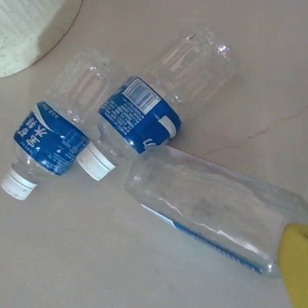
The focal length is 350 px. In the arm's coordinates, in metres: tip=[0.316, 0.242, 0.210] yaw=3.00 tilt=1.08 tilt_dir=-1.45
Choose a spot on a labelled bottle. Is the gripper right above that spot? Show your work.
Labelled bottle: at (47, 134)
Spot straight below the gripper: (232, 295)
Gap right in the image ≈ -0.133 m
Gap up in the image ≈ 0.130 m
Image right, in the arm's axes = (cos(yaw), sin(yaw)) = (cos(3.00), sin(3.00)) = (-0.990, 0.141)
Image up, in the arm's axes = (-sin(yaw), cos(yaw)) = (-0.141, -0.990)
Move = gap right · image right + gap up · image up = -0.133 · (-0.990, 0.141) + 0.130 · (-0.141, -0.990) = (0.113, -0.147) m
Target = tip + move = (0.316, 0.242) + (0.113, -0.147) = (0.429, 0.095) m
Distance to move = √(0.113² + (-0.147)²) = 0.185 m
Lined up (within 0.02 m)? 0.185 ≥ 0.02, so no
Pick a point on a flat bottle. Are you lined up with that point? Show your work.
Flat bottle: at (217, 214)
Spot straight below the gripper: (232, 295)
Gap right in the image ≈ 0.005 m (as if seen from straight overhead; perspective puts the point's pixel left of the landing spot)
Gap up in the image ≈ 0.044 m
Image right, in the arm's axes = (cos(yaw), sin(yaw)) = (cos(3.00), sin(3.00)) = (-0.990, 0.141)
Image up, in the arm's axes = (-sin(yaw), cos(yaw)) = (-0.141, -0.990)
Move = gap right · image right + gap up · image up = 0.005 · (-0.990, 0.141) + 0.044 · (-0.141, -0.990) = (-0.011, -0.043) m
Target = tip + move = (0.316, 0.242) + (-0.011, -0.043) = (0.305, 0.199) m
Distance to move = √((-0.011)² + (-0.043)²) = 0.044 m
Lined up (within 0.02 m)? 0.044 ≥ 0.02, so no
